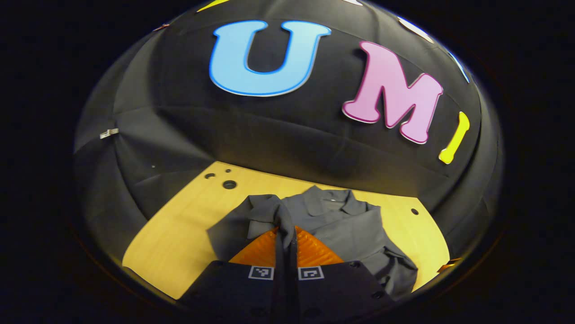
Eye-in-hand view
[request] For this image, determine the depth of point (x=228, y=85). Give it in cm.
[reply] 31.8 centimeters.
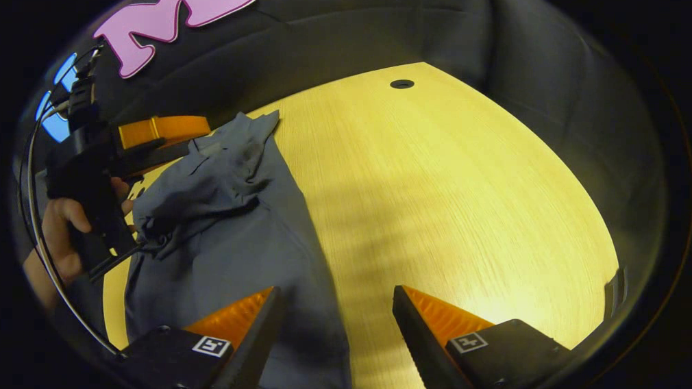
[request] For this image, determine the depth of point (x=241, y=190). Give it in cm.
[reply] 26.7 centimeters.
